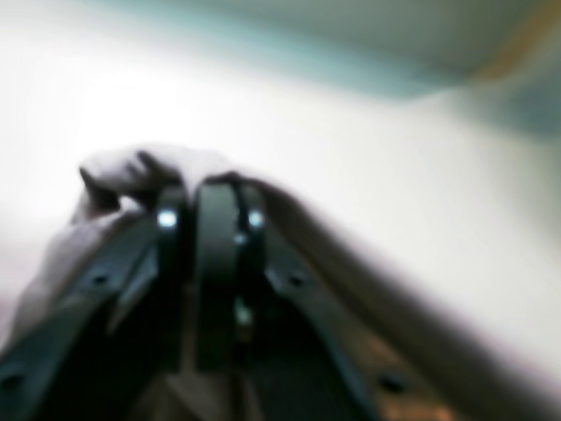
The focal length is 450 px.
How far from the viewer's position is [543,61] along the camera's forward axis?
780 millimetres

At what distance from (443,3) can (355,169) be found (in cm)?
32.7

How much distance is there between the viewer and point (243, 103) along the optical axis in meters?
0.548

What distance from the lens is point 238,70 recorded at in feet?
1.948

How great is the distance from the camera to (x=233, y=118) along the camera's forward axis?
20.46 inches

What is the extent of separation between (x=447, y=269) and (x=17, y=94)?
463 millimetres

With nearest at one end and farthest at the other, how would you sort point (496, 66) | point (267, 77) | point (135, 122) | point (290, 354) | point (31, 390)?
point (31, 390), point (290, 354), point (135, 122), point (267, 77), point (496, 66)

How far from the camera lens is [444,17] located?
0.724 meters

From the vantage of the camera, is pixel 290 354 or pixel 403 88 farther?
pixel 403 88

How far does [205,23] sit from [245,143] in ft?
0.800

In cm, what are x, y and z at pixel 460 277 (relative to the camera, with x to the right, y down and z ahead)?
(17.4, 6.7, 48.2)

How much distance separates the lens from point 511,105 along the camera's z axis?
783 millimetres

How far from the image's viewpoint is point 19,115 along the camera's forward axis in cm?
40.4

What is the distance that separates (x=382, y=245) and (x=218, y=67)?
300mm

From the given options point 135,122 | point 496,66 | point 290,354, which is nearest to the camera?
point 290,354

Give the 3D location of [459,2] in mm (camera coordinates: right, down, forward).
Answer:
(246, -293, 712)

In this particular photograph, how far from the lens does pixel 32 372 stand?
57mm

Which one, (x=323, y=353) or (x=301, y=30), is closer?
(x=323, y=353)

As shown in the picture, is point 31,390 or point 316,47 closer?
point 31,390

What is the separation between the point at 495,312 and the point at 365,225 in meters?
0.143

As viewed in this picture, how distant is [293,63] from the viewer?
2.154 ft

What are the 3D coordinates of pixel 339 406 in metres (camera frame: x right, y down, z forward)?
(0.008, 0.028, 0.064)

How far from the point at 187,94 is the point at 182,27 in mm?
153
